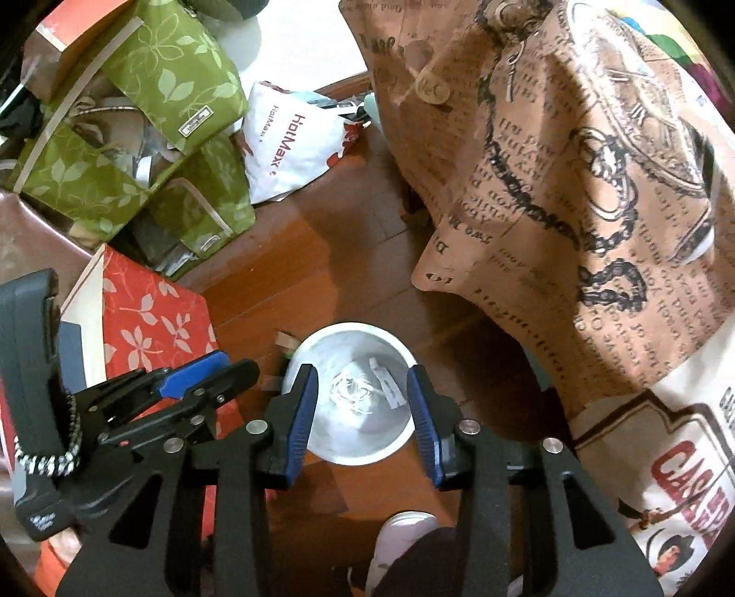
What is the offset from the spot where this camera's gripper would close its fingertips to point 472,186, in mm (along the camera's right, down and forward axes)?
(66, -106, 18)

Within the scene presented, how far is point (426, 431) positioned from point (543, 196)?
0.137 metres

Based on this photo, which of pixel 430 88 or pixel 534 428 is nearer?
pixel 430 88

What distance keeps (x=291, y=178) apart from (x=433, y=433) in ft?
2.343

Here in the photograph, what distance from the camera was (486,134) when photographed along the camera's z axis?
0.130 m

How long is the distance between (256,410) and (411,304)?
1.285ft

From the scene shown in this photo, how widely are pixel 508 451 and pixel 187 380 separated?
179 mm

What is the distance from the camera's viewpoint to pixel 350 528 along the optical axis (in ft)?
1.423

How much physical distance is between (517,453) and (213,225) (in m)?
0.731

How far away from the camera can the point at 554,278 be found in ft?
0.494

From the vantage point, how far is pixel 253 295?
63.3 centimetres

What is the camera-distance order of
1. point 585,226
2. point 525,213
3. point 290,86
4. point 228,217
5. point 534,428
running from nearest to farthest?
1. point 585,226
2. point 525,213
3. point 534,428
4. point 228,217
5. point 290,86

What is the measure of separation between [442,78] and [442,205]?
0.127 m

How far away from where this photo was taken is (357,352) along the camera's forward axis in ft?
1.594

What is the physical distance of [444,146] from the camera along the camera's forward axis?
0.215 metres

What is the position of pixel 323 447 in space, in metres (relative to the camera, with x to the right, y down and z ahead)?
(-0.047, 0.193, 0.344)

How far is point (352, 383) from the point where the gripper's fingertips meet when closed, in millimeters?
390

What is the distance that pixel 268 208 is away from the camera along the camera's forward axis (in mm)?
707

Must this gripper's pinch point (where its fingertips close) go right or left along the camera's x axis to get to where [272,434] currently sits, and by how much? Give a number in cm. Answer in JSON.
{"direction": "left", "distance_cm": 2.7}

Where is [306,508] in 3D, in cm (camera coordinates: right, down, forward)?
(-10.8, 41.9, 46.5)

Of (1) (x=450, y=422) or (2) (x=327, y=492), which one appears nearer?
(1) (x=450, y=422)

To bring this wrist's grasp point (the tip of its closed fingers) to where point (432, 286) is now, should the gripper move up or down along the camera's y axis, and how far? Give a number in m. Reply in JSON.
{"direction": "up", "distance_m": 0.050}

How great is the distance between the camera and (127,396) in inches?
4.88

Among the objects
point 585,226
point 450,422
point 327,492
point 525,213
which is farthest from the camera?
point 327,492

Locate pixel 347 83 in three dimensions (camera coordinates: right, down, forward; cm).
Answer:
(-3.7, -75.2, 75.0)

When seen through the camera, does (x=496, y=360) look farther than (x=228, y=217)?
No

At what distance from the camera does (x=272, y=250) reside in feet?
2.162
